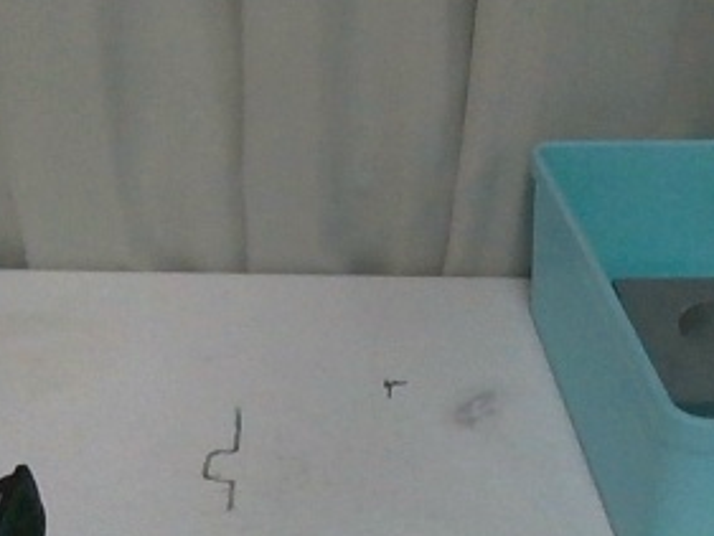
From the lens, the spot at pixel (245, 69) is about 53.7cm away.
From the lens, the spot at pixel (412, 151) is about 57.1cm away.
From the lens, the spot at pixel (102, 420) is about 50.6cm away.
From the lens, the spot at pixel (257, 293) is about 60.3cm away.
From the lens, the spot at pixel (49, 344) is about 55.8cm away.
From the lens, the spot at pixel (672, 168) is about 55.5cm away.
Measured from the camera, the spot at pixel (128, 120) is 55.7cm away.
